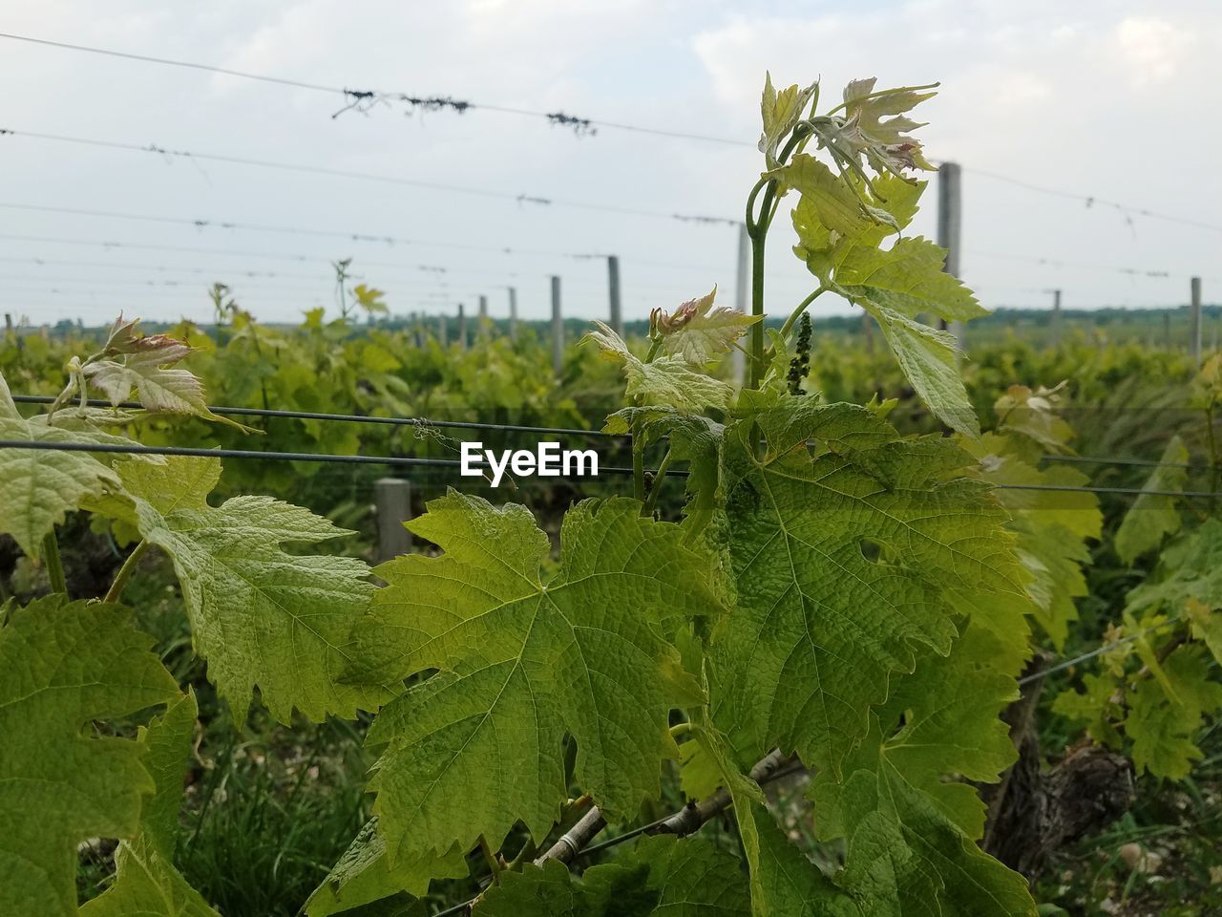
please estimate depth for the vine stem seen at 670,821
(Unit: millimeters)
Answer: 671
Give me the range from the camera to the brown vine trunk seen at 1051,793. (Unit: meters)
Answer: 1.128
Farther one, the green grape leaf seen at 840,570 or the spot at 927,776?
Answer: spot at 927,776
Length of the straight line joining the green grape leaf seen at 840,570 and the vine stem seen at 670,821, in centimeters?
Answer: 18.0
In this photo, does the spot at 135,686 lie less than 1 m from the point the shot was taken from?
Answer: Yes
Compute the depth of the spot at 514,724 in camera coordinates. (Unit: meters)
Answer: 0.533
